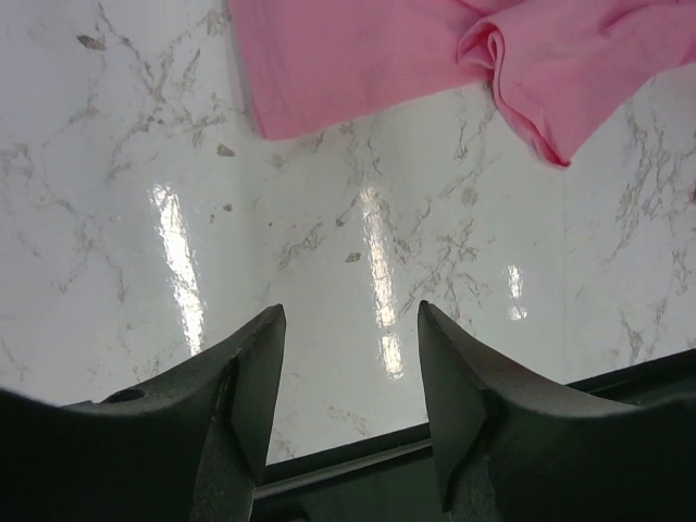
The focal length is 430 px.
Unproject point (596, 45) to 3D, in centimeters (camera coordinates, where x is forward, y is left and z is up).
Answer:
(30.0, -17.3, 15.5)

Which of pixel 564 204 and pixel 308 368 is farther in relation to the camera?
pixel 564 204

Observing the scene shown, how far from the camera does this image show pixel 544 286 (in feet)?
1.082

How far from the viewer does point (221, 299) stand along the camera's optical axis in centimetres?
27.0

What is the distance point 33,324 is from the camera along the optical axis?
0.805 ft

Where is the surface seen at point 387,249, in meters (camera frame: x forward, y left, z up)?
(0.292, -0.023, 0.009)

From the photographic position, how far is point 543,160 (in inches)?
12.15

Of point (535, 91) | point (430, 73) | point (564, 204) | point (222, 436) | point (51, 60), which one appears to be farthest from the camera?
point (564, 204)

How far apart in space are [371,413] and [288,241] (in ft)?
0.465

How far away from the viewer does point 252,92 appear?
0.249 metres

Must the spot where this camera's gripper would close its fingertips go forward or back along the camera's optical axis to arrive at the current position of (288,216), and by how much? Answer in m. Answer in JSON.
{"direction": "forward", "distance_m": 0.121}

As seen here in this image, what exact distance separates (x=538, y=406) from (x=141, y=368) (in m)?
0.262

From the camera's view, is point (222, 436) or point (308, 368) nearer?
point (222, 436)

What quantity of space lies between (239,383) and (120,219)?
0.647ft

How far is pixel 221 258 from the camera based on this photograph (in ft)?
0.870

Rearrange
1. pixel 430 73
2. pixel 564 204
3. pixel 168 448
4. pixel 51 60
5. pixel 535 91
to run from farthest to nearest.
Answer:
pixel 564 204 > pixel 535 91 > pixel 430 73 > pixel 51 60 > pixel 168 448

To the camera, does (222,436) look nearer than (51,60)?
Yes

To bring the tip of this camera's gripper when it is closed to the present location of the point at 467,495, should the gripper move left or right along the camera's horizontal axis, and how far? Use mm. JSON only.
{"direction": "right", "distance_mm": 25}

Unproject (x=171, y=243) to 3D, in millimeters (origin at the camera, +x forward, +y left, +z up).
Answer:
(256, 110, 12)

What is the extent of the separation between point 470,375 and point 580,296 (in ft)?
0.985

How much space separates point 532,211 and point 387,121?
0.129 meters

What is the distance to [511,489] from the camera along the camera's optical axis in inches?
2.57

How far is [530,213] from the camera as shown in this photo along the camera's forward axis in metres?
0.314

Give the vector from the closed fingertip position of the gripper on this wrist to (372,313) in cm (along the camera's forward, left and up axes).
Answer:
(14.9, -1.5, -1.7)

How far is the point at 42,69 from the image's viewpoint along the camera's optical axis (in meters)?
0.223

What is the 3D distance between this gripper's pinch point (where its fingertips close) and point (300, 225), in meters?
0.135

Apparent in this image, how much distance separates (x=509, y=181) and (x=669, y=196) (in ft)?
0.495
